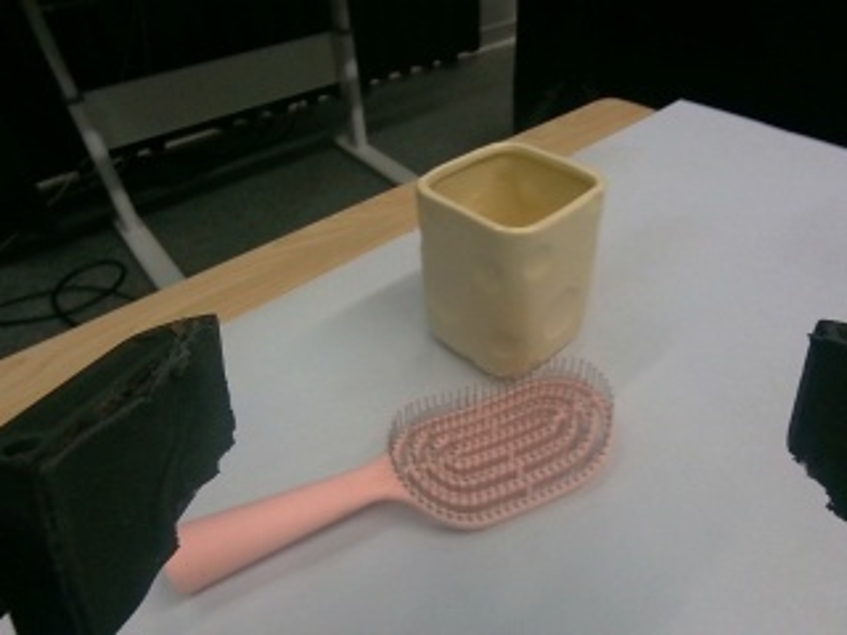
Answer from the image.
Measured across, the cup at (506, 202) comes to 9.7 centimetres.
The actual distance between the cup at (506, 202) and the pink handle at (247, 533) is close to 23.2 centimetres.
